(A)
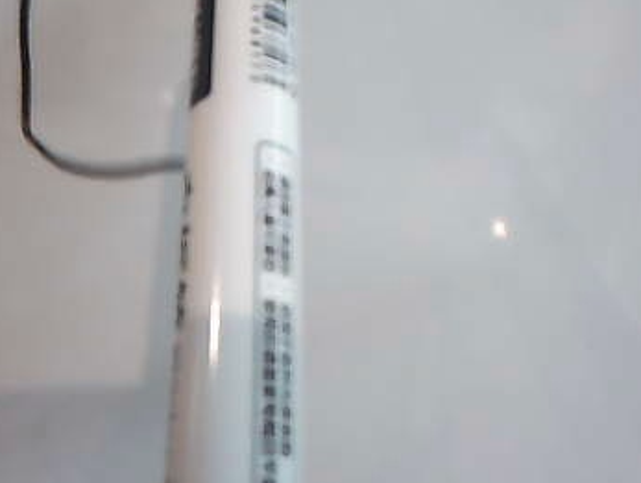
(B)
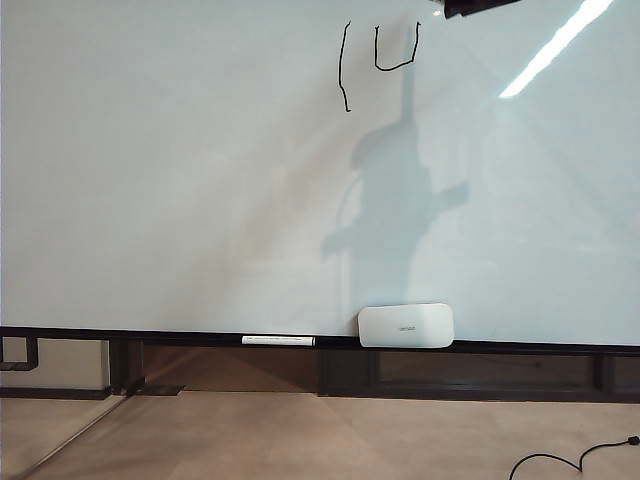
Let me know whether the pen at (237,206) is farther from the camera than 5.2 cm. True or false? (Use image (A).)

true

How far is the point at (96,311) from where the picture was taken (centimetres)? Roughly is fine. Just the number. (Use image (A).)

24

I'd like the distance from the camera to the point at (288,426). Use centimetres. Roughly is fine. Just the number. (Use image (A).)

10

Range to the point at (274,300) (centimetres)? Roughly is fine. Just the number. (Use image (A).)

10

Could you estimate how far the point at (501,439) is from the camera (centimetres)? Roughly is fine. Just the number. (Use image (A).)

24

